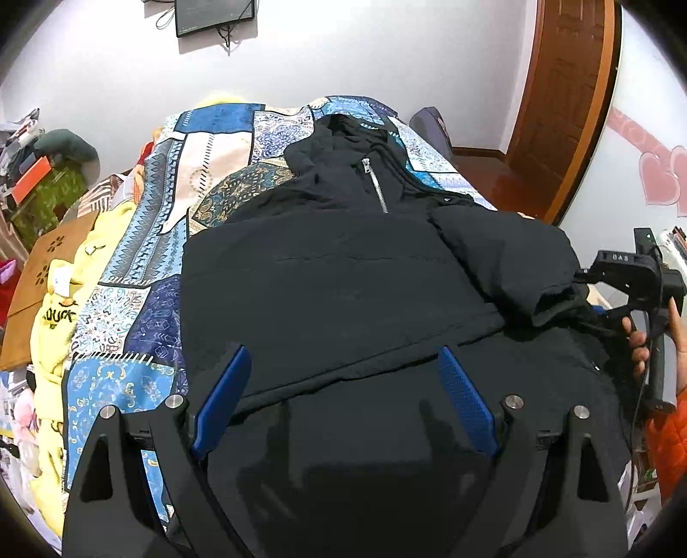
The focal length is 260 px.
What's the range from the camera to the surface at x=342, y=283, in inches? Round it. 10
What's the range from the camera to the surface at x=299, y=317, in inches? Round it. 9
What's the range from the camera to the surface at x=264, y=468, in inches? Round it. 5
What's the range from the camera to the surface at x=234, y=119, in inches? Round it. 22
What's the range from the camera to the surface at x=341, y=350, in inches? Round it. 8
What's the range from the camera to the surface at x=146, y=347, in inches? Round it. 10
